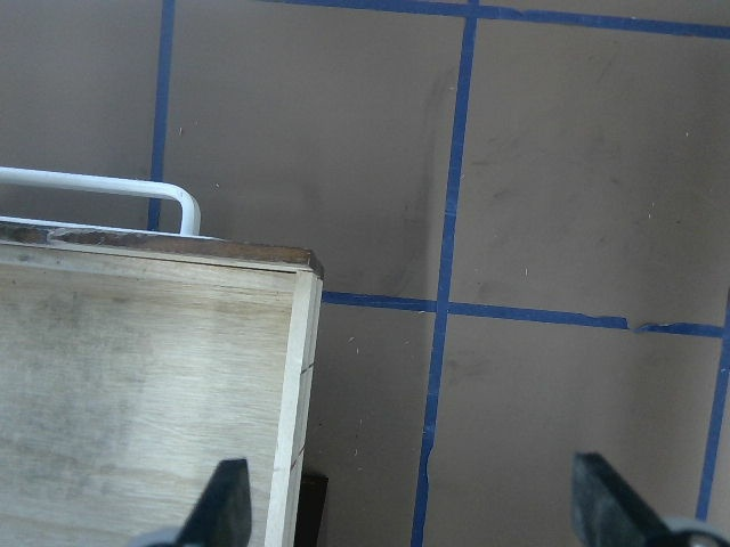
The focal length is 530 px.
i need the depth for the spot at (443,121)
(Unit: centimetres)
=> 42.3 cm.
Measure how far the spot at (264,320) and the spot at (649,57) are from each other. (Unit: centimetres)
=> 36.0 cm.
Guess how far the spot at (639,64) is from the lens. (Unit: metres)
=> 0.416 m.
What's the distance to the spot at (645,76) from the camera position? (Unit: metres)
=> 0.417 m.
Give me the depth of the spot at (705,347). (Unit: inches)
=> 17.0 in.
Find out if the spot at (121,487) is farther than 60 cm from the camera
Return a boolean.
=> False
